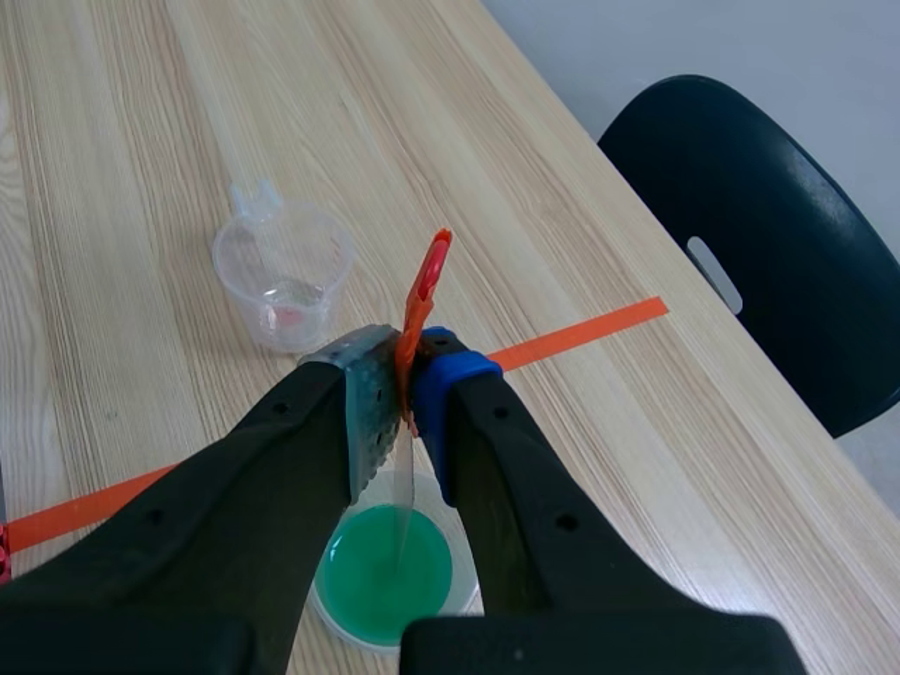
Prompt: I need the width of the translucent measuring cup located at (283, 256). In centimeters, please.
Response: roughly 9.2 cm

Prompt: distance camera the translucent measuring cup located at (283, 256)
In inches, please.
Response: 18.0 in, roughly.

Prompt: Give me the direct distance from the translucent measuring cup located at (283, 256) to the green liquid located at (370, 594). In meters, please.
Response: Best guess: 0.269 m.

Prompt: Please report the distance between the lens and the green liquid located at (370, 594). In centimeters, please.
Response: It's about 34.9 cm away.

